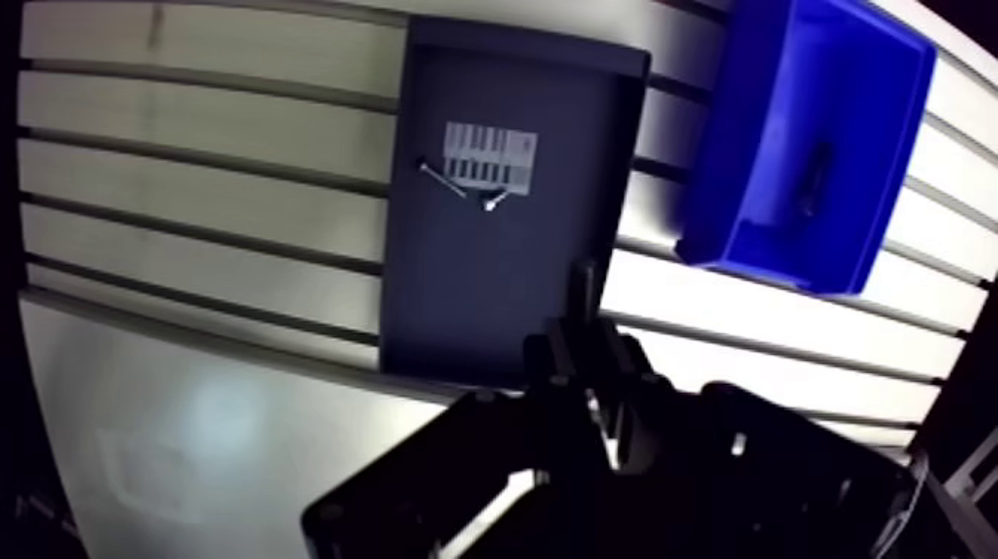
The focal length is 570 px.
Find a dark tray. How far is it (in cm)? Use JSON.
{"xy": [496, 78], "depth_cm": 29.6}
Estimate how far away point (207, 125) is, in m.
0.310
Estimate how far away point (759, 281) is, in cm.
35.4
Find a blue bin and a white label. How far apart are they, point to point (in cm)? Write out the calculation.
Blue bin: at (826, 64), depth ≈ 29.0 cm
White label: at (486, 152), depth ≈ 31.3 cm
Offset across the image ≈ 22.5 cm
Depth offset = 31.3 - 29.0 = 2.3 cm
Distance = √(offset across the image² + depth offset²) = √(22.5² + 2.3²) = 22.6 cm
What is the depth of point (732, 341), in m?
0.377
